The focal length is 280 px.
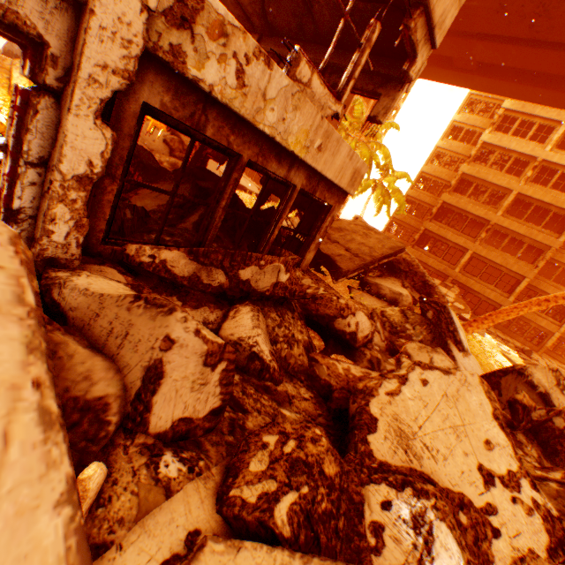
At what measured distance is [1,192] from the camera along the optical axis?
236cm

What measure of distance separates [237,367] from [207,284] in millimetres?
1143

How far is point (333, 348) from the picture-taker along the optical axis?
489 cm

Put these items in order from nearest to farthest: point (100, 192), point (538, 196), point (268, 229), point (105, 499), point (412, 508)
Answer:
point (105, 499) < point (412, 508) < point (100, 192) < point (268, 229) < point (538, 196)

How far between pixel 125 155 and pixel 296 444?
314cm

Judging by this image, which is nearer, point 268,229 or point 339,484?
point 339,484

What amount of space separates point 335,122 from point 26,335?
88.2 ft

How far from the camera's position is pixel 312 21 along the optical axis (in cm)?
660

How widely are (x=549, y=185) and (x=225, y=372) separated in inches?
1288

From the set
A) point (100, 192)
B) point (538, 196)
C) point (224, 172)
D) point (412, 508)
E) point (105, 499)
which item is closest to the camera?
point (105, 499)

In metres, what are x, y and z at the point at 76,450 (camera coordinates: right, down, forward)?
(-1.46, 1.19, 2.00)

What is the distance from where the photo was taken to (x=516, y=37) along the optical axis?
52.2 ft

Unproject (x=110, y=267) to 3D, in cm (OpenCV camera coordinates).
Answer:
(-189, -16, 312)

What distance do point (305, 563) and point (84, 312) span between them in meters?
2.32

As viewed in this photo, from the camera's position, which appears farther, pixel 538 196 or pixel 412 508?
pixel 538 196

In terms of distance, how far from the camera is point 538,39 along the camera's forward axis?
50.4 feet

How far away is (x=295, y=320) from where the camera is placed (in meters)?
4.22

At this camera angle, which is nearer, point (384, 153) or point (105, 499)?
point (105, 499)

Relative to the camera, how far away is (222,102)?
3.06 m

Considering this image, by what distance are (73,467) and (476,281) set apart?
31849 millimetres

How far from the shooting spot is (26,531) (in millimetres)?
1240

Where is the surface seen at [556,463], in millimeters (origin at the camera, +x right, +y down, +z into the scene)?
(3476, 2289, 3582)

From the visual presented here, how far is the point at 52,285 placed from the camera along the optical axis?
93.7 inches
